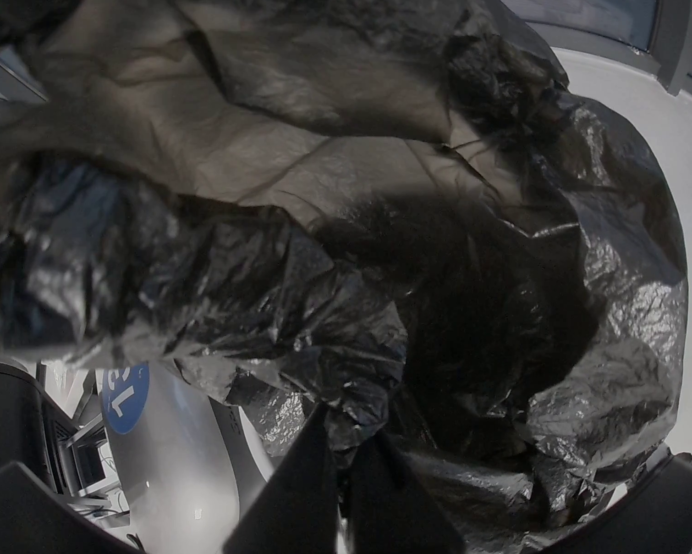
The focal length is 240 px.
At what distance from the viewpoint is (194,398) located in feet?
0.59

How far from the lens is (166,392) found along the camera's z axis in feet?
0.56

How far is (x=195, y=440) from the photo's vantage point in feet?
0.51

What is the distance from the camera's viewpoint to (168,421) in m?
0.16

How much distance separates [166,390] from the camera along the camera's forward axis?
173 millimetres
